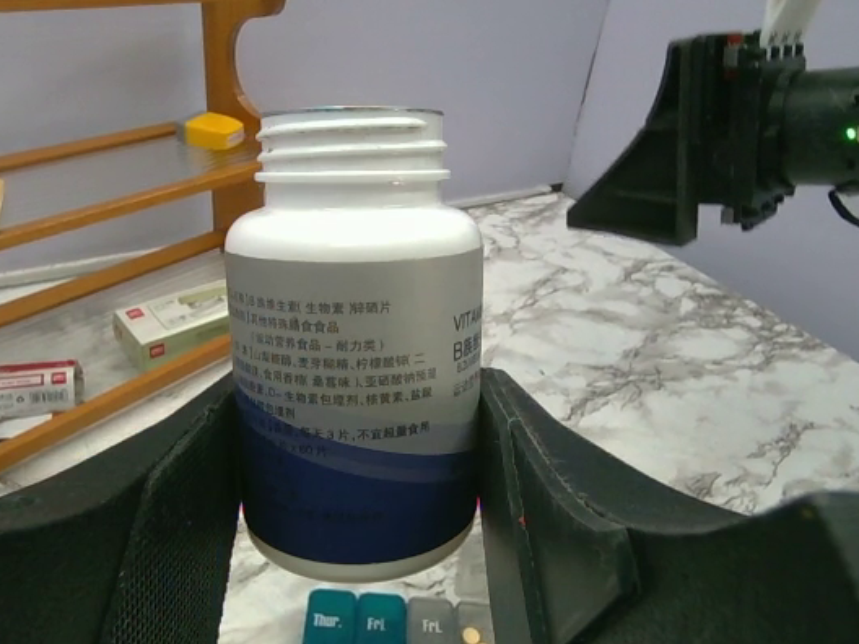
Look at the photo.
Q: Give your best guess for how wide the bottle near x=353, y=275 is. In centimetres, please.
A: 4.6 centimetres
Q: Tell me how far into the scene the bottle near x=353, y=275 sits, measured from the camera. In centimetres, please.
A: 10.4 centimetres
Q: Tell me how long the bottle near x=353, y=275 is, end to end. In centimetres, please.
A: 8.4 centimetres
